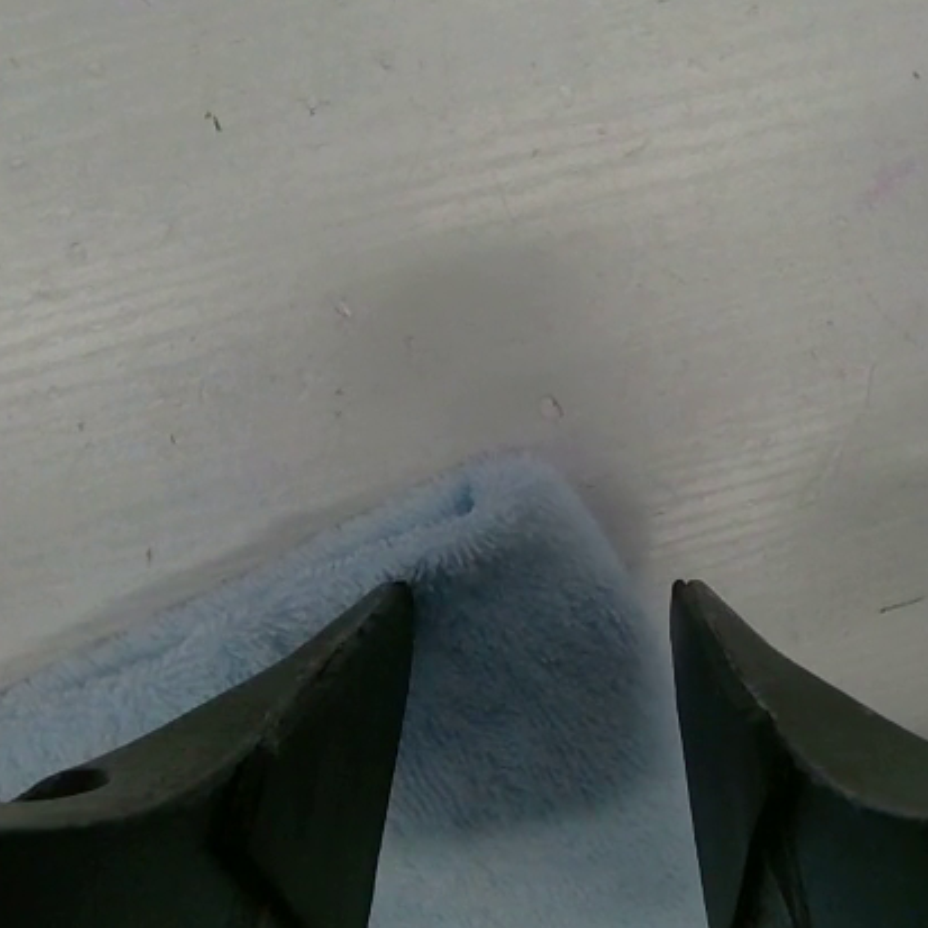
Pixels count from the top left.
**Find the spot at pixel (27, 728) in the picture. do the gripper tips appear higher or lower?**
higher

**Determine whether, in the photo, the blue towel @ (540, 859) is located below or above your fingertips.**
below

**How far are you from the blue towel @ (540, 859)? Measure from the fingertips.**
6.5 centimeters

